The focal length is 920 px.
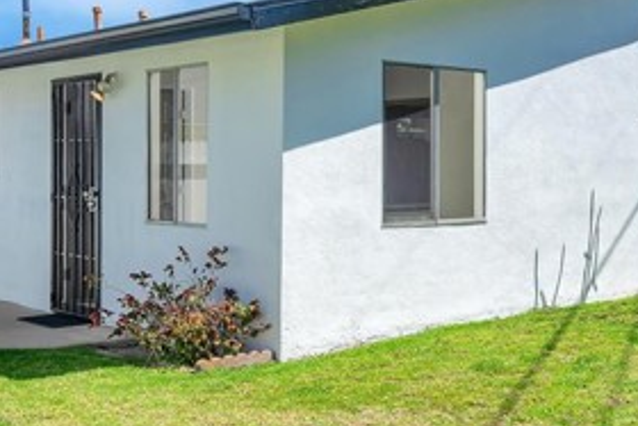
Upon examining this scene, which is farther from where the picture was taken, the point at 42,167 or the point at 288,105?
the point at 42,167

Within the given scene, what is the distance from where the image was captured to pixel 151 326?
25.1 feet

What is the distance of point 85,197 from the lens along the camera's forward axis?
9635 mm

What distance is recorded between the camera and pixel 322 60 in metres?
7.50

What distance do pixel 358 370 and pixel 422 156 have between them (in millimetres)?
2242

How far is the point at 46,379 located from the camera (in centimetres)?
707

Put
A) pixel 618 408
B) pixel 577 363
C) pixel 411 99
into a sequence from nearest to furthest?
pixel 618 408 → pixel 577 363 → pixel 411 99

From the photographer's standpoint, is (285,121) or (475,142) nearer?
(285,121)

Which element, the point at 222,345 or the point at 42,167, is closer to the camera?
the point at 222,345

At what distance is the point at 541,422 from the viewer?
537 centimetres

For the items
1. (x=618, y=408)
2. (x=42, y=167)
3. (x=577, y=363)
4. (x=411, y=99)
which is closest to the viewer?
(x=618, y=408)

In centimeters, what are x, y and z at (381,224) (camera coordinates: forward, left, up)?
(801, -55, -10)

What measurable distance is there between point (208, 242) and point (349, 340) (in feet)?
4.91

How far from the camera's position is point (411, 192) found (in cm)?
828

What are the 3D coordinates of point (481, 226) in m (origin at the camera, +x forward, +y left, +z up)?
(8.82, -1.58, -0.13)

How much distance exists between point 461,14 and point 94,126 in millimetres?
3878

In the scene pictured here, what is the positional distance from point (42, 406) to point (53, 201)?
4340 millimetres

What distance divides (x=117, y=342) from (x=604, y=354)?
4308mm

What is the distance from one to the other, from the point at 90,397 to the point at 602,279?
19.6 ft

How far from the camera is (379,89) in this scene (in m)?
7.89

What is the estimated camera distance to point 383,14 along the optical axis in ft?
26.0

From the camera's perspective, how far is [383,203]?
8040mm

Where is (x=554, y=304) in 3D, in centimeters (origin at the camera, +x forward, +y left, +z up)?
(957, -247, -95)
